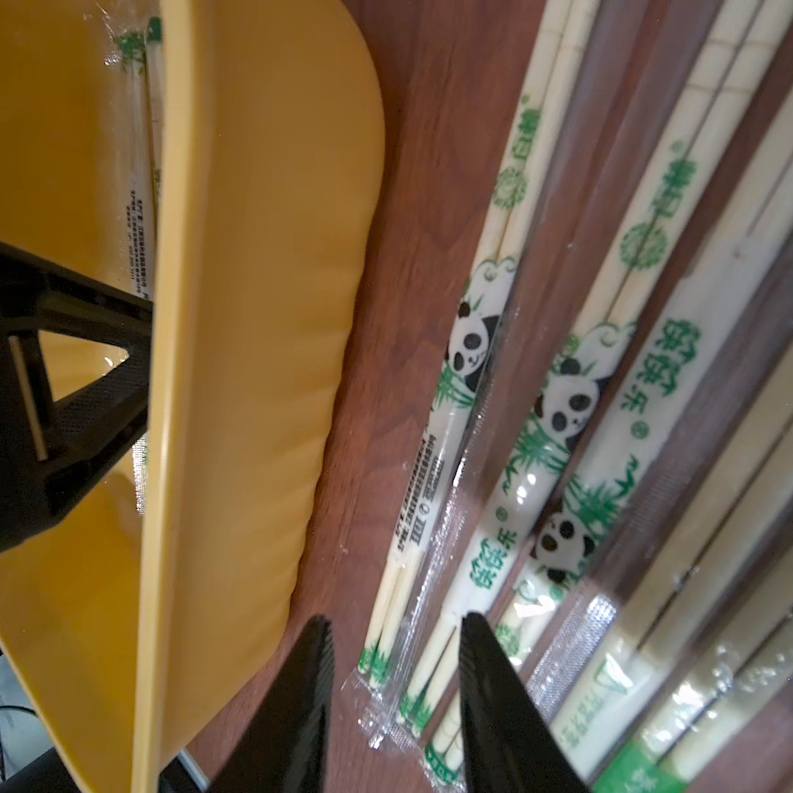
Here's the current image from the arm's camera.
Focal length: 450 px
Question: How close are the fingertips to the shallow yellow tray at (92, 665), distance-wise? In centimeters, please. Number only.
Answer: 15.2

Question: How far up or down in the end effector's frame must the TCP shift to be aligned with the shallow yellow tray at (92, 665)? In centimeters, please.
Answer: down by 7.7

